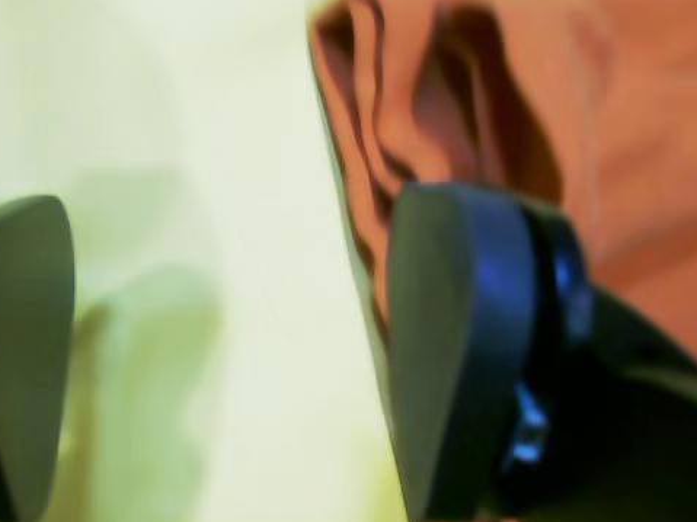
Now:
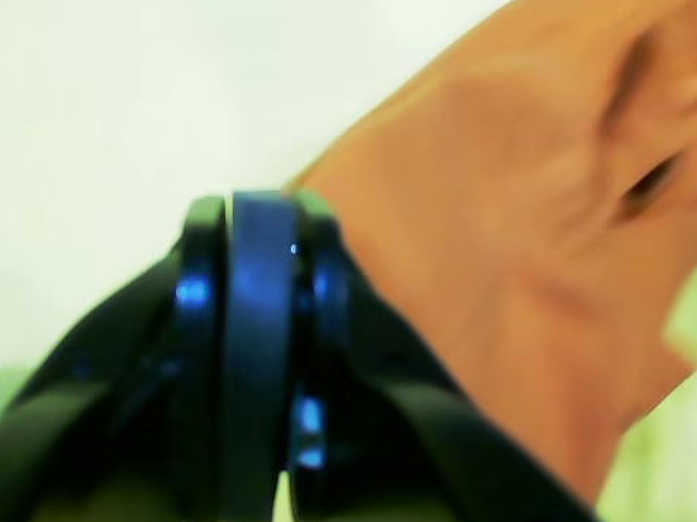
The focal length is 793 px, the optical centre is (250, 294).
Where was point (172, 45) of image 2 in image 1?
out of view
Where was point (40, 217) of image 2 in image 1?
out of view
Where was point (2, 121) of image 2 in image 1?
out of view
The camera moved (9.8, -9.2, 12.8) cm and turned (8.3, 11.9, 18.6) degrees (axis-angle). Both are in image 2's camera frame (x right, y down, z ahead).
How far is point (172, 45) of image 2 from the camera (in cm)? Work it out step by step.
In image 1: out of view, so can't triangulate
Estimated depth ~ 23.5 cm
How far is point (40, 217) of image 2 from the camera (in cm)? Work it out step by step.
In image 1: out of view, so can't triangulate
Estimated depth ~ 18.6 cm
